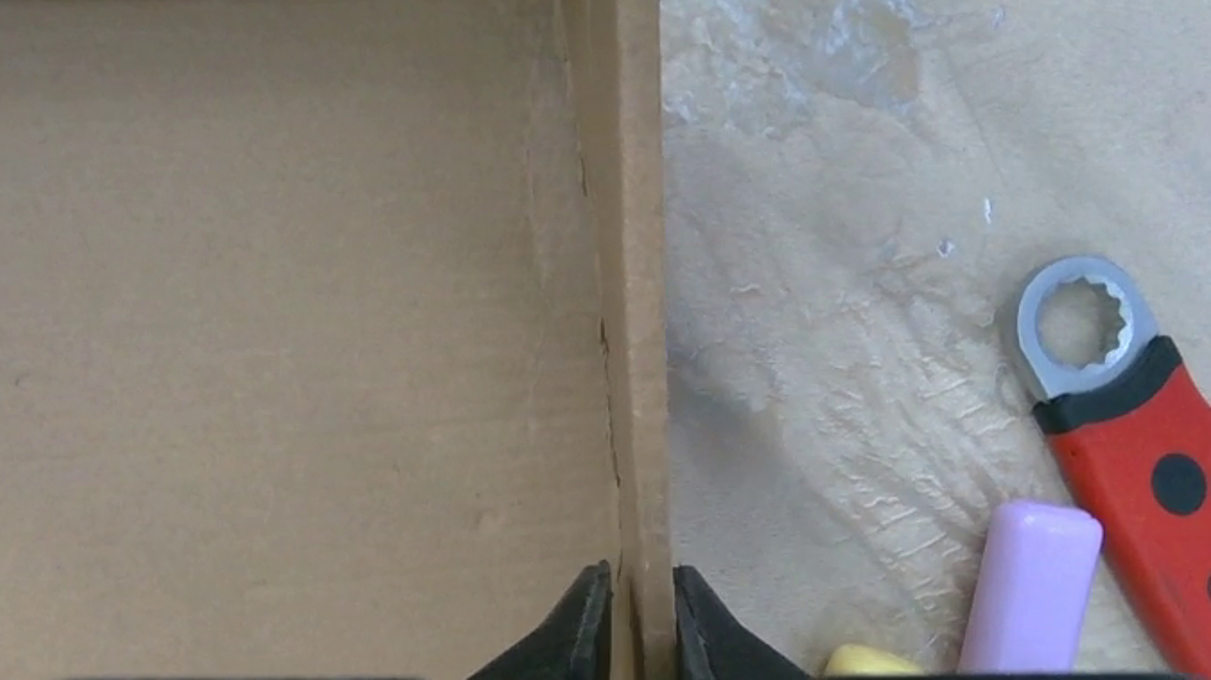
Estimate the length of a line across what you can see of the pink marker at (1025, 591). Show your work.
Actual size ~ 2.2 cm
Endpoints: (979, 581), (1085, 605)
Size in the image = sqrt((1085 - 979)**2 + (605 - 581)**2) = 109 px
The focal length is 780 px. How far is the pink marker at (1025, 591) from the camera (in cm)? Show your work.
Depth = focal length * actual size / size in the image = 780 * 2.2 / 109 = 15.7 cm
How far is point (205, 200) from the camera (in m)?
0.164
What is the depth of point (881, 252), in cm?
18.0
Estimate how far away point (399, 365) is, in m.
0.171
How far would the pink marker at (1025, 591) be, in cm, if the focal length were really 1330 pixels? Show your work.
Depth = focal length * actual size / size in the image = 1330 * 2.2 / 109 = 26.8 cm
